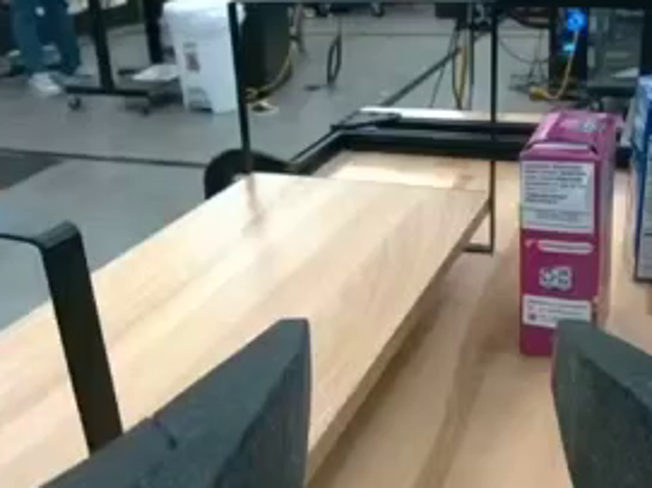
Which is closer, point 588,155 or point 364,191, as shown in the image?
point 588,155

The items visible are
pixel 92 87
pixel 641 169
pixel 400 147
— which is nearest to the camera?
pixel 641 169

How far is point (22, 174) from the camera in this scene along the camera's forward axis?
3.583 meters

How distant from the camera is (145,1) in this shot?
466.7cm

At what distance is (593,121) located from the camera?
1.356 ft

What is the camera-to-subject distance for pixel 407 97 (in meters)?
4.410

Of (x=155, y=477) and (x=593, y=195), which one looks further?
(x=593, y=195)

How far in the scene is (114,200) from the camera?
10.432 feet

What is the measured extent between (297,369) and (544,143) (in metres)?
0.329

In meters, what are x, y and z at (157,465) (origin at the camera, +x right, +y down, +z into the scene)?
(-0.014, 0.018, 0.066)

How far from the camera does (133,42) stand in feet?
16.933

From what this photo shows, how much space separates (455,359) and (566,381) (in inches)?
13.44

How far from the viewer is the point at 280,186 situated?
0.593m

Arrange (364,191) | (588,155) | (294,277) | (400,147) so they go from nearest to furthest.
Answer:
(588,155) → (294,277) → (364,191) → (400,147)

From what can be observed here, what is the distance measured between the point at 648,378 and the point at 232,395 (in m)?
0.044

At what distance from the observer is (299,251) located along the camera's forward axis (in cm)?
48.1

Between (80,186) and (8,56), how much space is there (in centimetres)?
317.4

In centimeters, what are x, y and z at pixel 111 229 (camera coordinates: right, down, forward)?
(-78.5, -5.6, 291.3)

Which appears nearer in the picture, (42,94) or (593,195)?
(593,195)

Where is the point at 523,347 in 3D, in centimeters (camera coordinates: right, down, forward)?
(11.1, 5.8, 43.4)

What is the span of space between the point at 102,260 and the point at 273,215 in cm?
224.8

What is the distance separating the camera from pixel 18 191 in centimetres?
337.8

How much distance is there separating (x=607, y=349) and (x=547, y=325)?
34.3 centimetres
